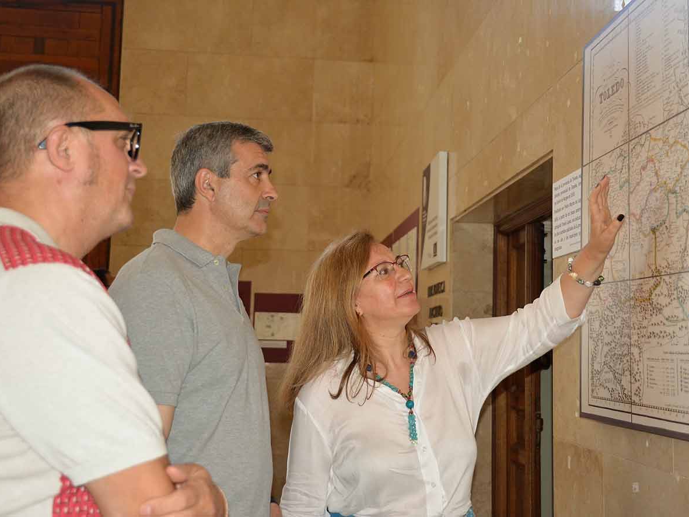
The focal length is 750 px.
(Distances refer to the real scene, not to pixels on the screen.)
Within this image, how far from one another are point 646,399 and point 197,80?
595 cm

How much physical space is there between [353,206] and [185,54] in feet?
7.08

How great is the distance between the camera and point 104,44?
7230 millimetres

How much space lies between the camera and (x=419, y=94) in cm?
548

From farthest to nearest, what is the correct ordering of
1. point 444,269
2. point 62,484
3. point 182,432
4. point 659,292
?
point 444,269 > point 659,292 > point 182,432 > point 62,484

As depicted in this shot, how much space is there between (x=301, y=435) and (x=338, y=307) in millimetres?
436

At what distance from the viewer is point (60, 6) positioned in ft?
23.7

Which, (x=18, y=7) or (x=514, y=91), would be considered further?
(x=18, y=7)

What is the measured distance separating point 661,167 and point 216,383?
4.33ft

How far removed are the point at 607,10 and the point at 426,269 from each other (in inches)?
108

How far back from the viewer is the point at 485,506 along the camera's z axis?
4380mm

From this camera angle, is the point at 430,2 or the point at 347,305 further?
the point at 430,2

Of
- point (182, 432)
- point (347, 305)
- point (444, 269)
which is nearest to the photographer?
point (182, 432)

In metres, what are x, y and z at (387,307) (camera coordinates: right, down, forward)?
(0.14, 0.16, 2.41)

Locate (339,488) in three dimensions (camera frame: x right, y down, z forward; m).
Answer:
(-0.01, 0.69, 2.26)

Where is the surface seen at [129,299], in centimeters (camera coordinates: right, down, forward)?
(-46, 9, 164)

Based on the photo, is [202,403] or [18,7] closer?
[202,403]

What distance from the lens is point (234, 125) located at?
219 centimetres

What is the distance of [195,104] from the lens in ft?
23.4

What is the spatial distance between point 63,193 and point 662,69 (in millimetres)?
1668

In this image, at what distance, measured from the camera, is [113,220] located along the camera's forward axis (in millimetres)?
1192

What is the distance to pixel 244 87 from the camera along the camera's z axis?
7220mm

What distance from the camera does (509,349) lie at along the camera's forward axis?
2300mm
